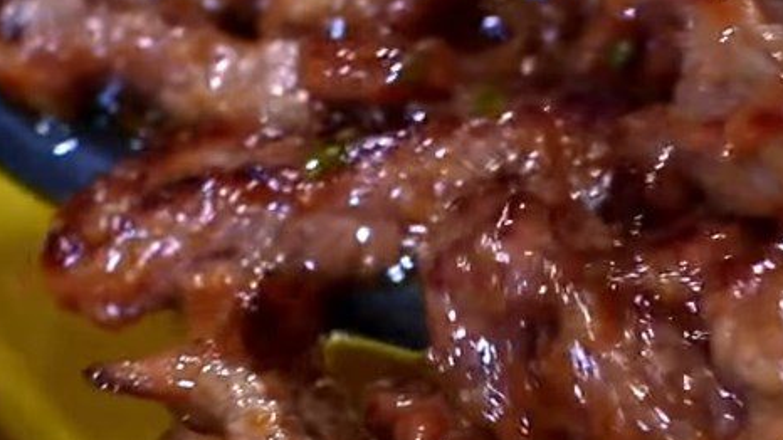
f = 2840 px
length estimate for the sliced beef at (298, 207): 63 mm.
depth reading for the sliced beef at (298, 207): 311 mm.
